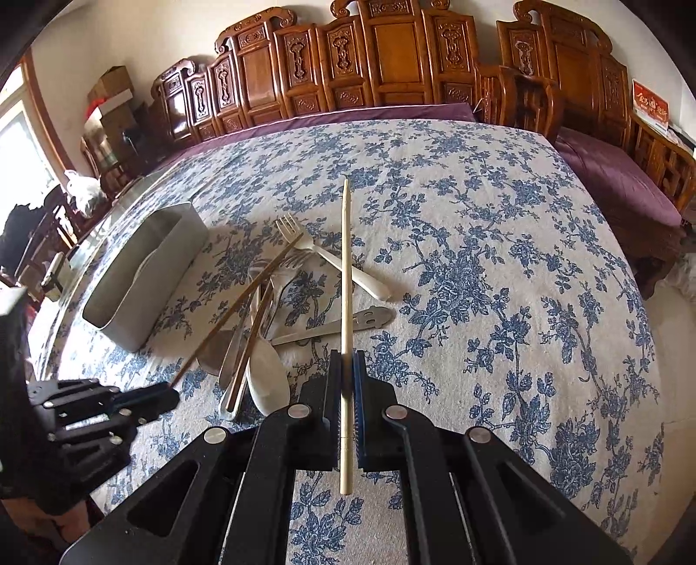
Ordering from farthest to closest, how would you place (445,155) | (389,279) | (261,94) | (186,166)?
(261,94) > (186,166) > (445,155) > (389,279)

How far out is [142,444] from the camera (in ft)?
0.546

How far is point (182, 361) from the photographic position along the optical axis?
21.7cm

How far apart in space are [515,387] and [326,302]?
16.5 cm

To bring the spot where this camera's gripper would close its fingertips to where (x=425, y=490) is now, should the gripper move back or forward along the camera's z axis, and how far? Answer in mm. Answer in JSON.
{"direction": "back", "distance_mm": 81}

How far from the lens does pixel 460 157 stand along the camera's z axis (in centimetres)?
34.7

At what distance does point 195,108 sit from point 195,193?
1.357 meters

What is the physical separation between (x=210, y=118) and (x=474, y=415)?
178.6 cm

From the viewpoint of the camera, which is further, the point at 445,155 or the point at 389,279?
the point at 445,155

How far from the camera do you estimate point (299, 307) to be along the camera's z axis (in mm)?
230

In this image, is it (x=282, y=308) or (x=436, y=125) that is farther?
(x=436, y=125)

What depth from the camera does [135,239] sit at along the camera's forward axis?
0.310 m

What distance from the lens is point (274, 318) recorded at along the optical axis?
0.748 feet

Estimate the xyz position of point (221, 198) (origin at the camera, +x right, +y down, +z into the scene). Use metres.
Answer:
(-0.214, -0.163, 0.405)

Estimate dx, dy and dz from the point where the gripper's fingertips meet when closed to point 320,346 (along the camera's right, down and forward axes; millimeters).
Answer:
(-21, 4, 75)

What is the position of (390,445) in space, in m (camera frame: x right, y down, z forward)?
(0.013, 0.045, 0.070)

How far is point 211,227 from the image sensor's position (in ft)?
1.148

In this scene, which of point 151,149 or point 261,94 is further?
point 151,149

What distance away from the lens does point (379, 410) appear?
8.2 cm

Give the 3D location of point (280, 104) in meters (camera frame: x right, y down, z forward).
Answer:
(-0.329, -0.949, 1.073)

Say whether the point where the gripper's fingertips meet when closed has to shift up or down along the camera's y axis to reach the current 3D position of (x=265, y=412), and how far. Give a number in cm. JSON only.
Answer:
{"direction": "down", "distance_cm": 4.8}

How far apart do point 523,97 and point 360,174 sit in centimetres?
66.3

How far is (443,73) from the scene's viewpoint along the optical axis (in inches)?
30.38

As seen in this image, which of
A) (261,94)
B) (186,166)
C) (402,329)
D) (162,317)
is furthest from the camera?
(261,94)

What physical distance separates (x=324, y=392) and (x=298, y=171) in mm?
391

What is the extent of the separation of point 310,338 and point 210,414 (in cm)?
10.6

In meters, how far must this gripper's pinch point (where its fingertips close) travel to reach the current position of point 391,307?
0.093
